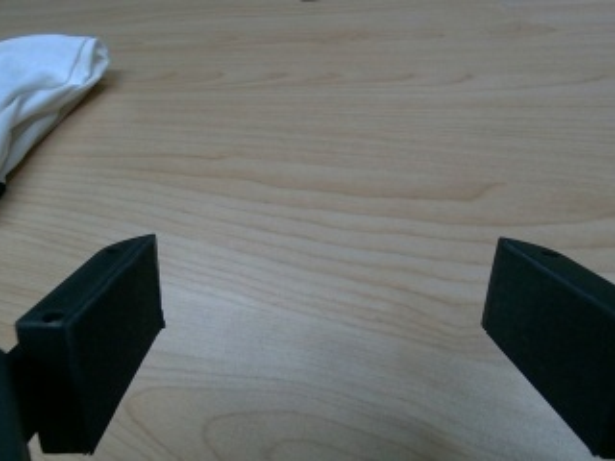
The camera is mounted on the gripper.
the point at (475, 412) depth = 12 centimeters
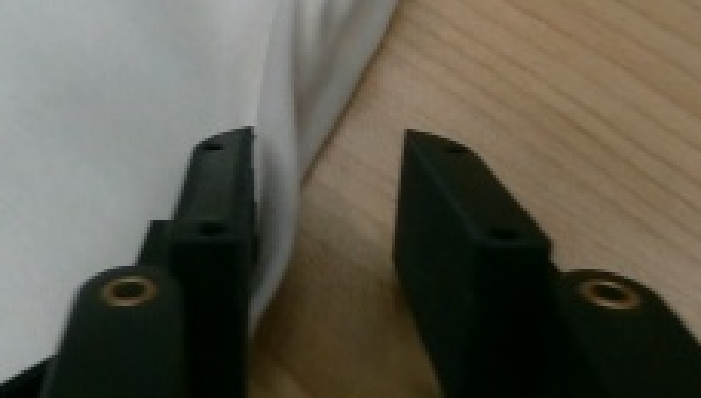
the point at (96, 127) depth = 10 centimeters
